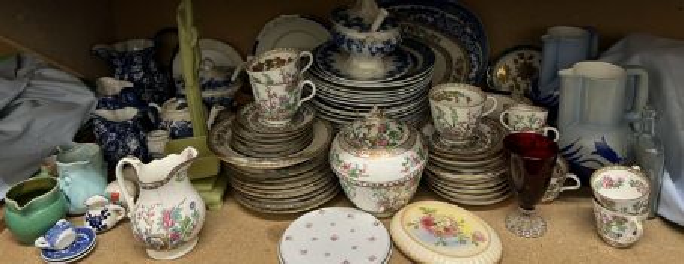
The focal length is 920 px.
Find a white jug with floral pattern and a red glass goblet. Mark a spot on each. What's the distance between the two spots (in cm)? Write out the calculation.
White jug with floral pattern: pixel (164, 204), depth ≈ 138.2 cm
Red glass goblet: pixel (529, 180), depth ≈ 137.7 cm
Offset across the image ≈ 54.8 cm
Depth offset = 138.2 - 137.7 = 0.5 cm
Distance = sqrt(offset across the image^2 + depth offset^2) = sqrt(54.8^2 + 0.5^2) = 54.8 cm
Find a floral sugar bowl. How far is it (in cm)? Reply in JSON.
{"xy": [378, 163], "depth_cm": 142.9}
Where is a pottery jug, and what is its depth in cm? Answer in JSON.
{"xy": [598, 113], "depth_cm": 148.1}
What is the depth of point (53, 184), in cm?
148.3
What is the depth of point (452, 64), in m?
1.710
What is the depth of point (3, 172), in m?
1.526
